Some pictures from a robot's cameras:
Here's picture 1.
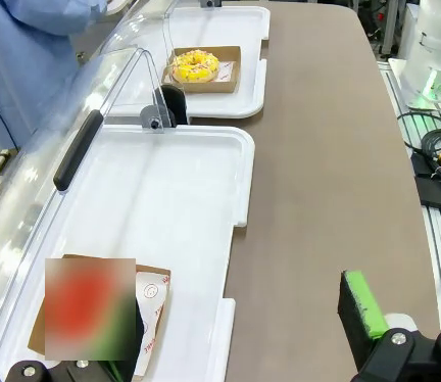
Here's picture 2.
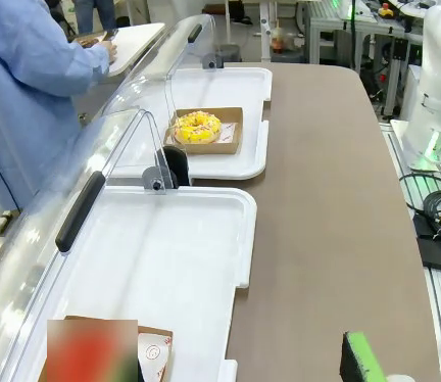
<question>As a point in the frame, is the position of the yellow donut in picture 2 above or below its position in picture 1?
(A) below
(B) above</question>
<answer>(A)</answer>
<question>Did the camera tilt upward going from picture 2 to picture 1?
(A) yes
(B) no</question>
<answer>(B)</answer>
